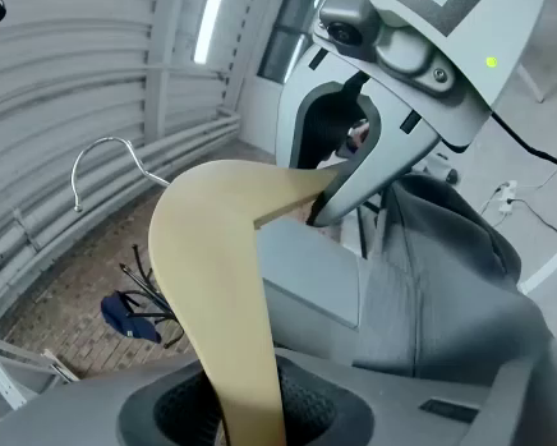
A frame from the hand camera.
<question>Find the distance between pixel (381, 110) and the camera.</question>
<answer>Looks like 3.8 inches.</answer>
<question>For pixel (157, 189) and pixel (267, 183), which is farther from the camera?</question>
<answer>It would be pixel (157, 189).</answer>
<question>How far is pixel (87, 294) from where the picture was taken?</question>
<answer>Maybe 30.4 inches.</answer>
